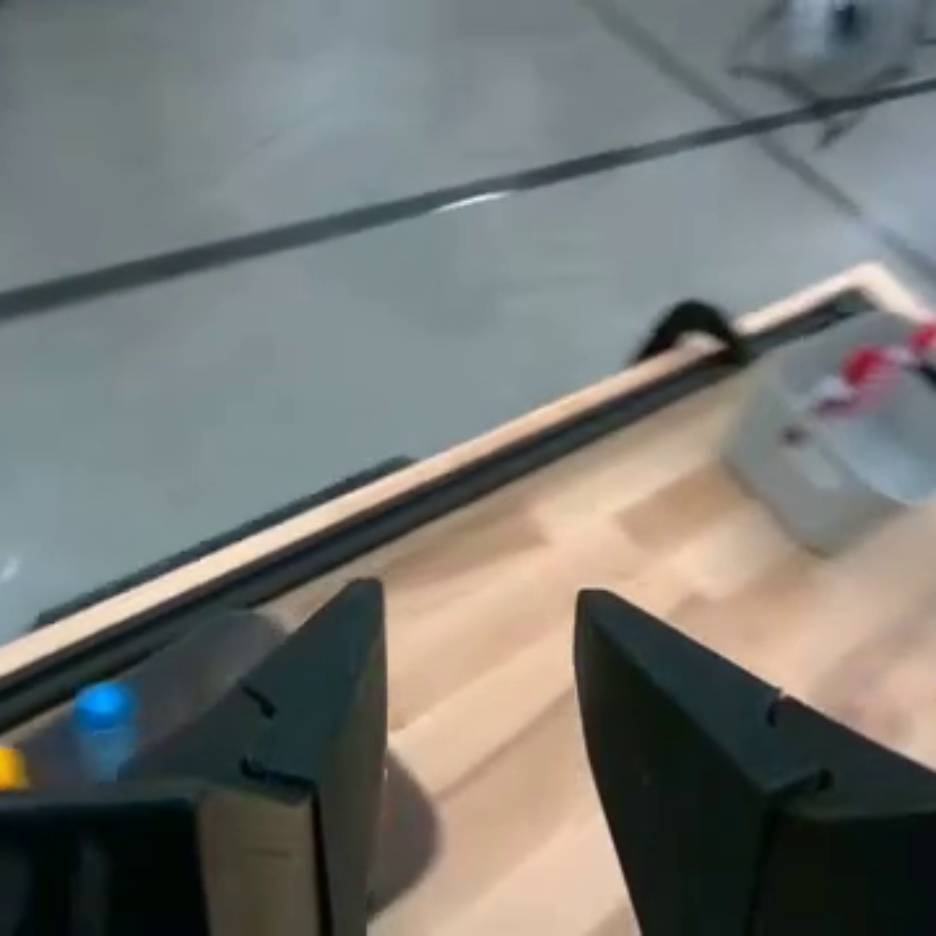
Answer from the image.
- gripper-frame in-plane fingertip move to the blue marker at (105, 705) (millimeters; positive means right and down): (-117, 117)
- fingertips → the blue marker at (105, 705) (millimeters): 221
